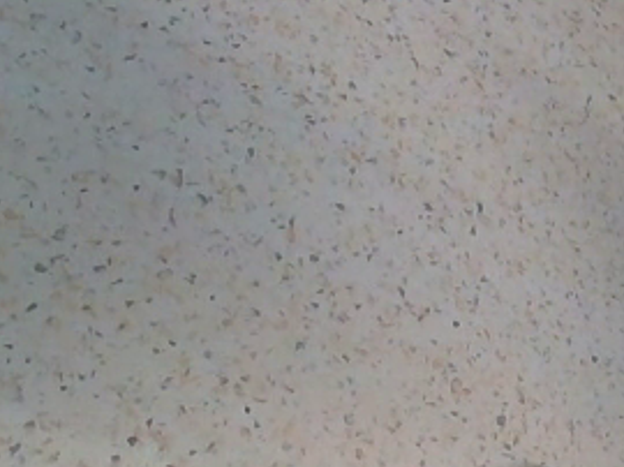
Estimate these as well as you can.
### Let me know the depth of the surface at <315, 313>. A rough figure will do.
0.29 m, roughly.

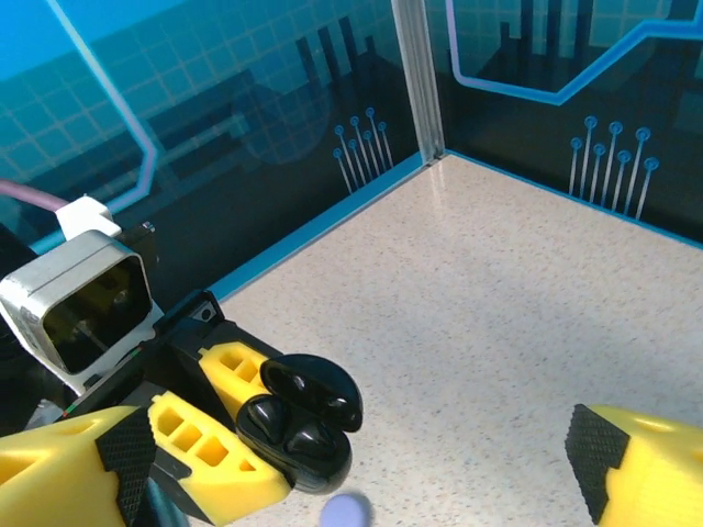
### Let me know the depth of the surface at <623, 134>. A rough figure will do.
0.59 m, roughly.

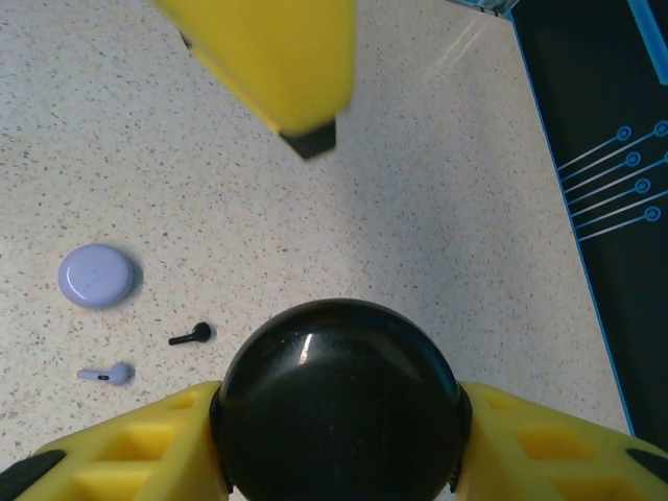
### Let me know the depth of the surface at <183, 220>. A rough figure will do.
0.36 m, roughly.

